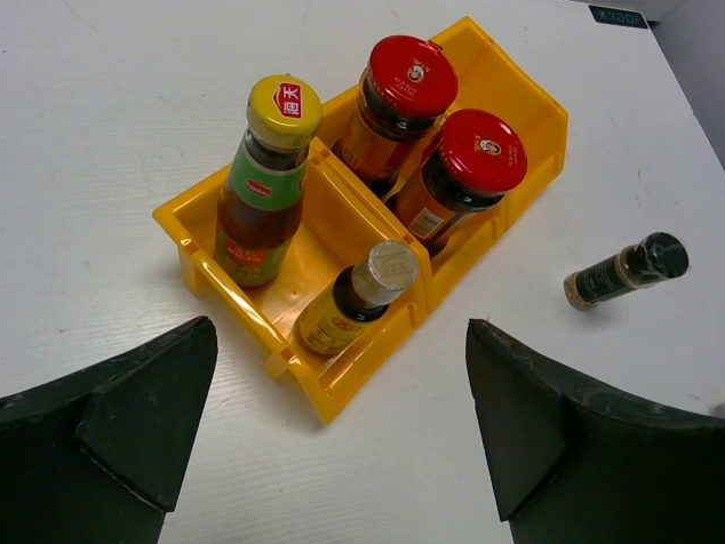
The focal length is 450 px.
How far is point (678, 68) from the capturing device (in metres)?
0.720

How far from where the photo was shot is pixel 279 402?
1.099ft

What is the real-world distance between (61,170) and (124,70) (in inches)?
4.45

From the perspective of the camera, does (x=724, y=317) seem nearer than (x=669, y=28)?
Yes

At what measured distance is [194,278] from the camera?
12.02 inches

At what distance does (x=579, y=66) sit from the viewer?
0.603 m

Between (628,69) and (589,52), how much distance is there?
0.219 ft

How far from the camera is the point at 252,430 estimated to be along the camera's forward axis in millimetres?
322

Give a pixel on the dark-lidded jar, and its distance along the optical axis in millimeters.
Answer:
(624, 271), 392 millimeters

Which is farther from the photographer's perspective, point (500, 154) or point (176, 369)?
point (500, 154)

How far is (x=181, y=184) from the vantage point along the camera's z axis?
0.372m

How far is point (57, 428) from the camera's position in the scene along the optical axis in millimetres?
71

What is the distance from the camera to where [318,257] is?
38.4 cm

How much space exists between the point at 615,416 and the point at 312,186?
0.975 ft

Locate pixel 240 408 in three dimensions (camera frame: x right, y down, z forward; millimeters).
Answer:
(-89, 100, 325)

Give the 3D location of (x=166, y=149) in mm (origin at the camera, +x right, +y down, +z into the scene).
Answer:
(-167, -105, 378)

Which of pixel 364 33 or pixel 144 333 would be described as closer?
pixel 144 333

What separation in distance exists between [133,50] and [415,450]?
0.427m

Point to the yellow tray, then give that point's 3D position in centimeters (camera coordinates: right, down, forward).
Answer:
(182, 222), at (-11.6, -3.2, 28.7)
